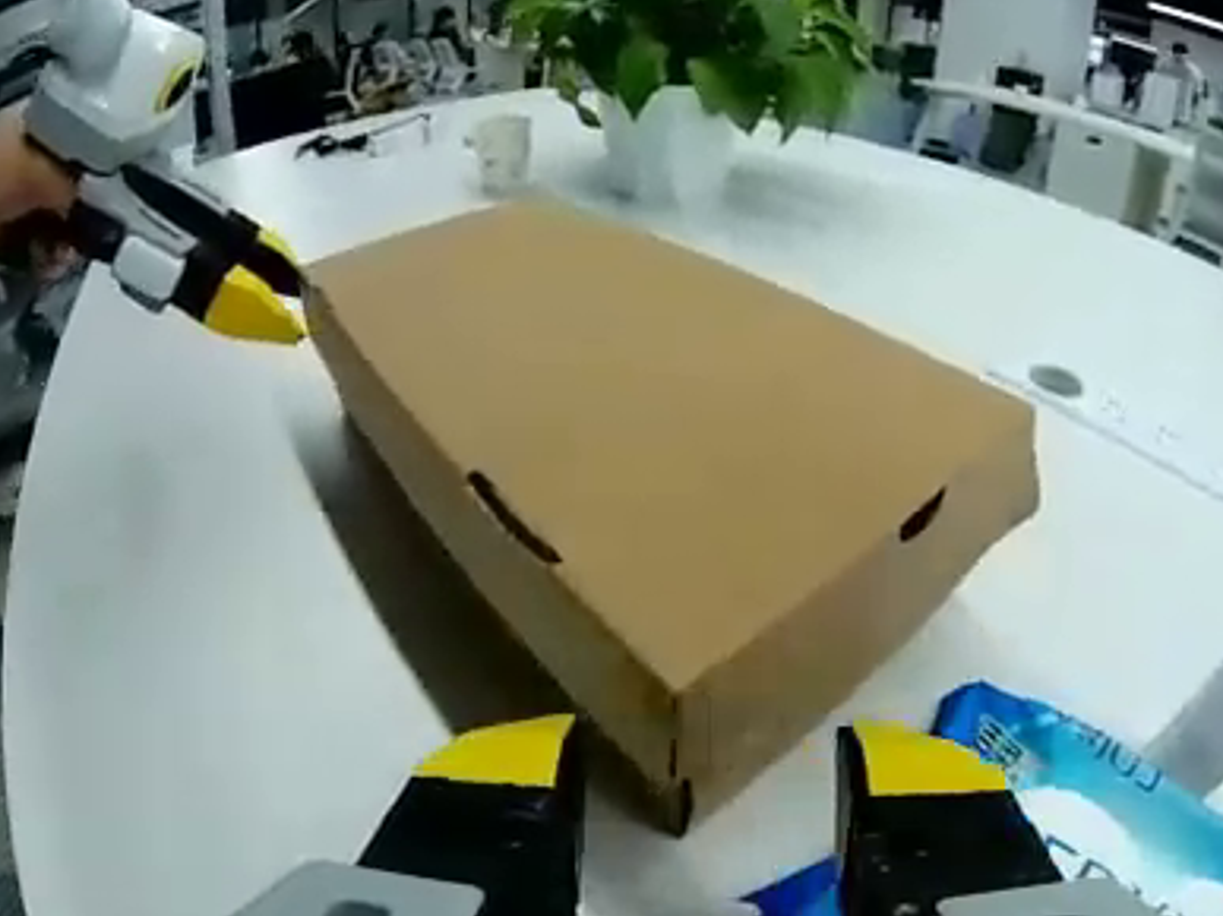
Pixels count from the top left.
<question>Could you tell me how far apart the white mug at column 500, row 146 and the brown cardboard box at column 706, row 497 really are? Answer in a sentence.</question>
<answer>They're about 67.1 centimeters apart.</answer>
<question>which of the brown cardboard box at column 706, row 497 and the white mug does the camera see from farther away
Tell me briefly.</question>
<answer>Looks like the white mug.</answer>
